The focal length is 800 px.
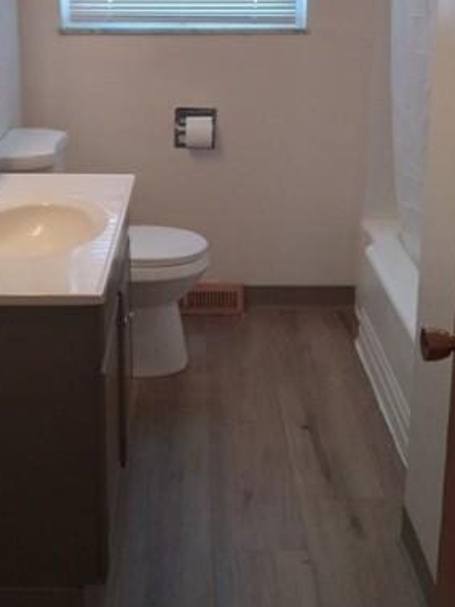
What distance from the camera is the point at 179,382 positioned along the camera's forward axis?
3.05 meters

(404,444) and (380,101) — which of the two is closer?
(404,444)

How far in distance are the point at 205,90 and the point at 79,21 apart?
0.61 metres

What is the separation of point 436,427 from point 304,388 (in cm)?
111

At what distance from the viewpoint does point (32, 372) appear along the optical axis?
5.69 ft

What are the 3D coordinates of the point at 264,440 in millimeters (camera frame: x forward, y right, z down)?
(2729, 116, 436)

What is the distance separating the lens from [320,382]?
3.09 metres

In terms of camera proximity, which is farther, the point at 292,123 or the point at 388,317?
the point at 292,123

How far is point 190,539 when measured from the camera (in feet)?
7.49

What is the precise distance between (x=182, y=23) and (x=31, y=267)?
1862 mm

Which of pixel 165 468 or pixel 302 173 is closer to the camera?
pixel 165 468

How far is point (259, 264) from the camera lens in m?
3.64

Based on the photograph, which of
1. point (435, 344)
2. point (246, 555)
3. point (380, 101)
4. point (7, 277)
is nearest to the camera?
point (435, 344)

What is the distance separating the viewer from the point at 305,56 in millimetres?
3279

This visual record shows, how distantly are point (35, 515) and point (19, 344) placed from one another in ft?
1.38

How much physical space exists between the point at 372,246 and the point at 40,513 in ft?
5.93

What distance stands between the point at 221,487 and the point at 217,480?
0.13ft

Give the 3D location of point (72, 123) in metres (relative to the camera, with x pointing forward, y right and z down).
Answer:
(3.35, -0.66, -0.77)

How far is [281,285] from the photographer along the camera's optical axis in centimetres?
368

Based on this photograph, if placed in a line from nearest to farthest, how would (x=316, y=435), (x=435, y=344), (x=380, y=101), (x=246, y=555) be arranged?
(x=435, y=344)
(x=246, y=555)
(x=316, y=435)
(x=380, y=101)

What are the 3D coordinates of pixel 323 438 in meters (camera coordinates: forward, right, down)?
(2.75, 0.31, 0.43)

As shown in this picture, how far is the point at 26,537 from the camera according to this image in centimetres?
189

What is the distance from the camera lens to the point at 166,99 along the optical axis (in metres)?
3.33
